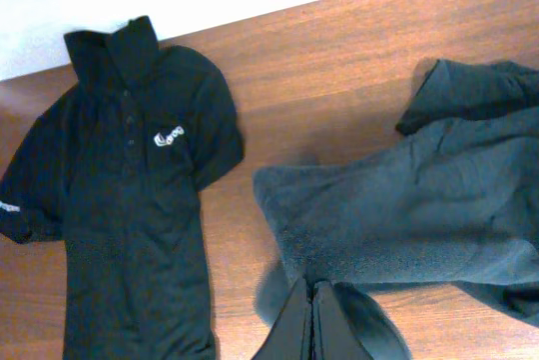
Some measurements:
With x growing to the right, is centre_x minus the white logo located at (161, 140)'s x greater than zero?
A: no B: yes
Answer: B
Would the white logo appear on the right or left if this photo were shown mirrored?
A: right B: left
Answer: A
